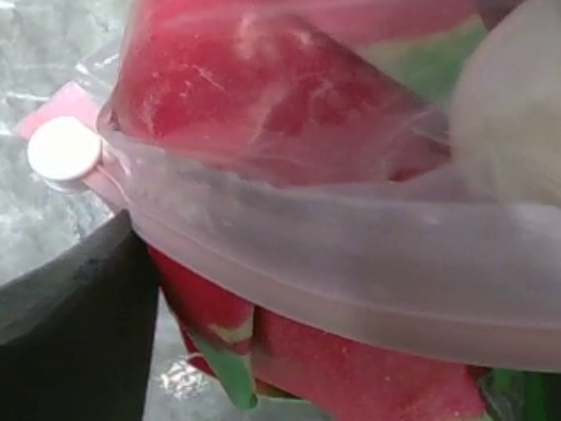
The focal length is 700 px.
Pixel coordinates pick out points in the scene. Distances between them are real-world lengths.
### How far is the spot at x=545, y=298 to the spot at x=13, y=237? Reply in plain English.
Roughly 168 mm.

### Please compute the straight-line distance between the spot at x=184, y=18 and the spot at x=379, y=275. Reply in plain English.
53 mm

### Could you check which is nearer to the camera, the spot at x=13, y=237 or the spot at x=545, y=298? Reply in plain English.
The spot at x=545, y=298, by the look of it.

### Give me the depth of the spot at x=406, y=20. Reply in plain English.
About 101 mm from the camera.

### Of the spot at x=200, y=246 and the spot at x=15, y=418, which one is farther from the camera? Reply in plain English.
The spot at x=200, y=246 is the farther one.

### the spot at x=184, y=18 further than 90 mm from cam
yes

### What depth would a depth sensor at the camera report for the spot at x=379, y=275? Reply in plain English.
About 96 mm.

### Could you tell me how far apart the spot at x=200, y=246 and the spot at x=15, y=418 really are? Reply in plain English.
That's roughly 47 mm.

